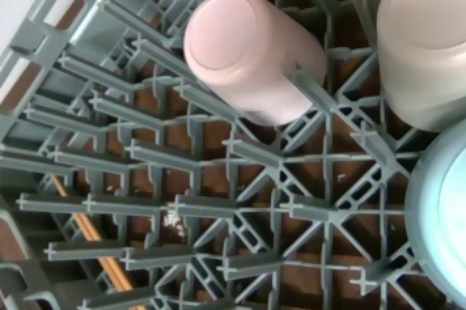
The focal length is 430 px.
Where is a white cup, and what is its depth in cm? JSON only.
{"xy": [248, 42], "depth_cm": 23.5}
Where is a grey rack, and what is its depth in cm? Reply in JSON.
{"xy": [114, 72], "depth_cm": 38.2}
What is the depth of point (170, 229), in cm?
37.0
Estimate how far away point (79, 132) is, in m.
0.41
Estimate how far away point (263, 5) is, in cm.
23.7
